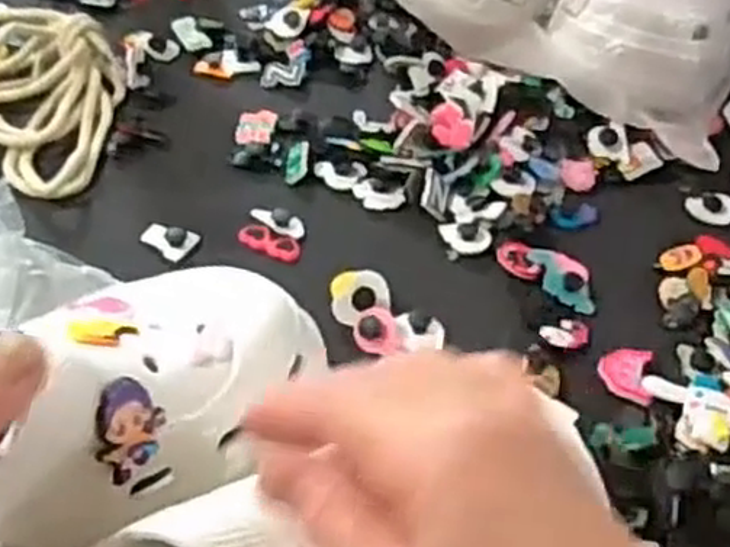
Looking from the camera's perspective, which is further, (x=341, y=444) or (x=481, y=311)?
(x=481, y=311)

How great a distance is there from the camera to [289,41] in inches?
26.47

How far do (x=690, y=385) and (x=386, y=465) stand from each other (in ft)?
0.808

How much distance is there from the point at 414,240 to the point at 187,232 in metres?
0.120

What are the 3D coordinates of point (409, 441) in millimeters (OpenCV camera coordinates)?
(12, 41, 250)

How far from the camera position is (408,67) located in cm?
64.4

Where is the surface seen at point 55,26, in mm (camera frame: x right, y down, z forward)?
(-188, -152, 626)

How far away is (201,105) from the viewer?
625 mm

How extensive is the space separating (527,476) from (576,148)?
0.383 metres

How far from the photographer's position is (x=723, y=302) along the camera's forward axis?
51.0cm

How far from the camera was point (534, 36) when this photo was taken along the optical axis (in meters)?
0.615

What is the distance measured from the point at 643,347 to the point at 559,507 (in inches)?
10.62

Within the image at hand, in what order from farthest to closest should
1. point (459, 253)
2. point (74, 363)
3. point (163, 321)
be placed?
1. point (459, 253)
2. point (163, 321)
3. point (74, 363)

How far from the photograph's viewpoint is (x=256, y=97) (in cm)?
63.3

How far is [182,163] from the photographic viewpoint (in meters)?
0.582

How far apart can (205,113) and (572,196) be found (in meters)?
0.227

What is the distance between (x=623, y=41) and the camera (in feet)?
1.891

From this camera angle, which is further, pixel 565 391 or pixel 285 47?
pixel 285 47

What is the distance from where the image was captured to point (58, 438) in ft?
1.032

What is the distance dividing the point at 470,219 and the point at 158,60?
240 mm

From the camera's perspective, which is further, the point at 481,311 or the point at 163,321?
the point at 481,311

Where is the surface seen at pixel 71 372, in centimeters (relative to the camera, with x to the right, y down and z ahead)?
(-8.8, 2.9, 31.5)

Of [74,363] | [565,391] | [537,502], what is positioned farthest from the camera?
[565,391]
